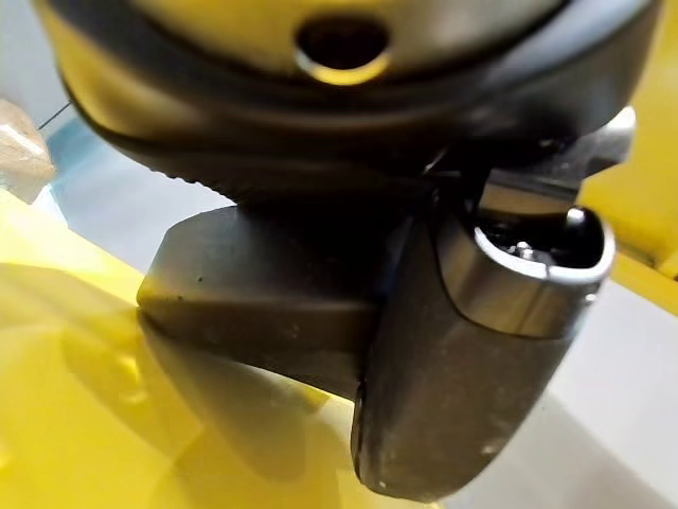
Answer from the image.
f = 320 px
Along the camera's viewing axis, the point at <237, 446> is 3.4 inches out.
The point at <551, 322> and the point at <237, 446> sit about 3.2 inches from each other.
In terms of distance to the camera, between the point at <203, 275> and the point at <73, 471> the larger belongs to the point at <203, 275>.
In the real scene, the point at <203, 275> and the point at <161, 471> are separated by 1.9 inches, point to point.
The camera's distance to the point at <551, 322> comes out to 2.1 inches.
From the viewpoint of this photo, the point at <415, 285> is 2.5 inches away.
